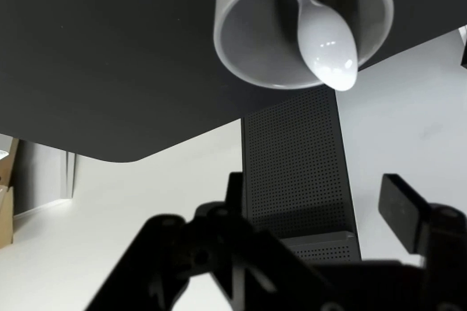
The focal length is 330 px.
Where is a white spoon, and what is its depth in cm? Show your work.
Location: (327, 43)
Endpoints: (298, 44), (352, 33)
Apparent span = sqrt((352 - 298)**2 + (44 - 33)**2) = 55 px
Physical span ~ 2.6 cm
Distance = focal length * physical span / apparent span = 330 * 2.6 / 55 = 15.6 cm
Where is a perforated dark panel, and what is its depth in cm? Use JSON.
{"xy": [297, 163], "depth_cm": 88.3}
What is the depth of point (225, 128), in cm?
111.6
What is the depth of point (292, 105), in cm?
93.0
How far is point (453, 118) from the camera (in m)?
0.707
